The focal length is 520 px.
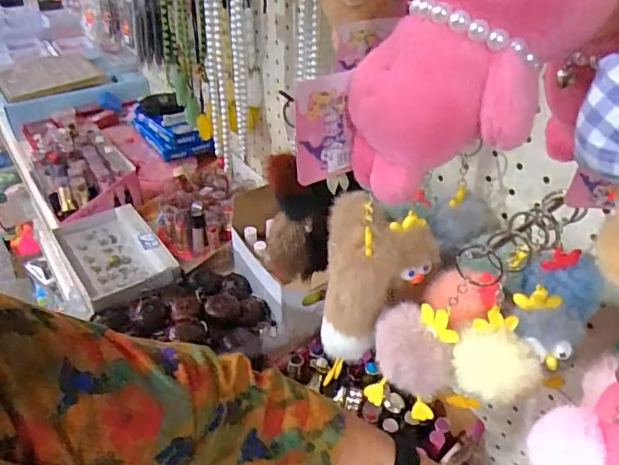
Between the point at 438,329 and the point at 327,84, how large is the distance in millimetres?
194

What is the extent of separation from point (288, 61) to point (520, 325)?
0.42 metres

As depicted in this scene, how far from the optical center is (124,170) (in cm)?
80.1

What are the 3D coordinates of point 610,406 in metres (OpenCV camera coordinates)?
(0.163, 0.094, 0.280)

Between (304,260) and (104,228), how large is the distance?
38.9 centimetres

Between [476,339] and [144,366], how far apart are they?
21.3 cm

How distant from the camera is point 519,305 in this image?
0.36 metres

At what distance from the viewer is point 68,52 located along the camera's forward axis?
4.076 feet

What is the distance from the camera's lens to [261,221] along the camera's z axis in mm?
707

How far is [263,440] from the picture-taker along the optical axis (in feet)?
1.17

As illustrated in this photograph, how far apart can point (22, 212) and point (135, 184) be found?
675 mm

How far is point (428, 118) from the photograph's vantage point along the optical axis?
0.635 ft

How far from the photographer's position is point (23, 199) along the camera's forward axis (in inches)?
51.22

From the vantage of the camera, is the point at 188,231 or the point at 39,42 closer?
the point at 188,231

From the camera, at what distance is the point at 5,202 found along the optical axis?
1.30m

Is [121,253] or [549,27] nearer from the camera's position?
[549,27]

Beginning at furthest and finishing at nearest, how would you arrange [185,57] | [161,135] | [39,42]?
[39,42], [161,135], [185,57]

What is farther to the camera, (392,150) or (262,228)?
(262,228)

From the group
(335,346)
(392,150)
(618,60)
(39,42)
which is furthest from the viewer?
(39,42)

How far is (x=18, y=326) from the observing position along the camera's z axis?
256 millimetres

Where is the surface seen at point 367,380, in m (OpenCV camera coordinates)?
(0.073, 0.185, 0.647)

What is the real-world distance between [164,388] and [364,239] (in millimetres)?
170

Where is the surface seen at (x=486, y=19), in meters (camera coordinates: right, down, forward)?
(0.062, -0.074, 0.180)
